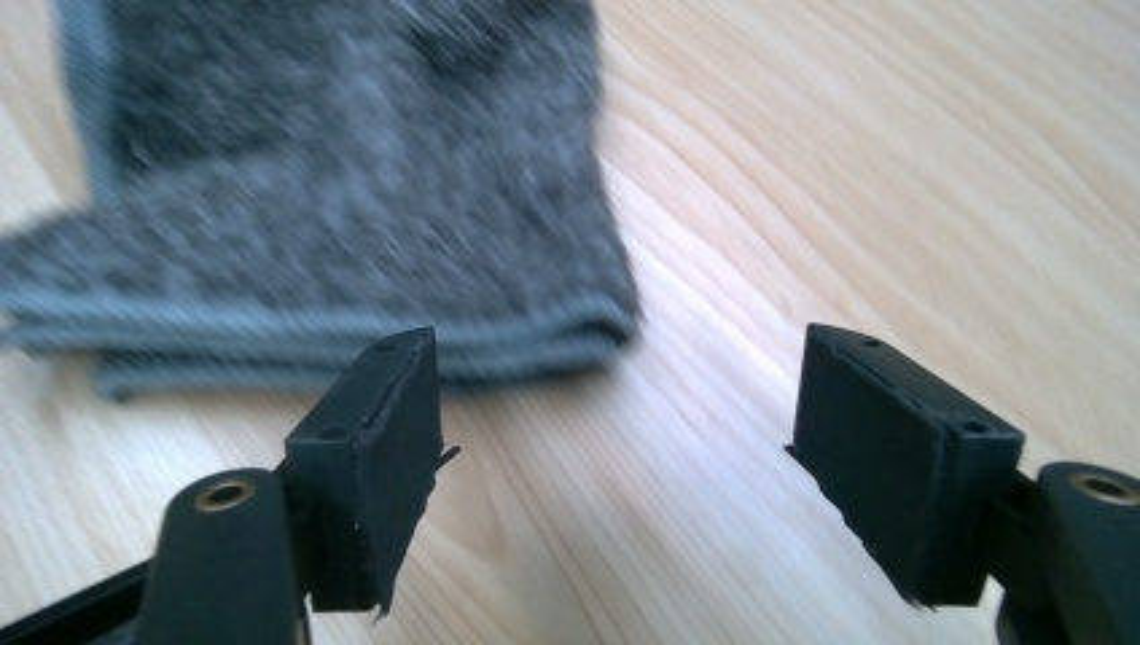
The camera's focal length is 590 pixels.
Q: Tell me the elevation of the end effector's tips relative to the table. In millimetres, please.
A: 40 millimeters
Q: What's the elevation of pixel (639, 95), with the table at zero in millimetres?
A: 0 millimeters
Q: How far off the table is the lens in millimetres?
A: 142 millimeters
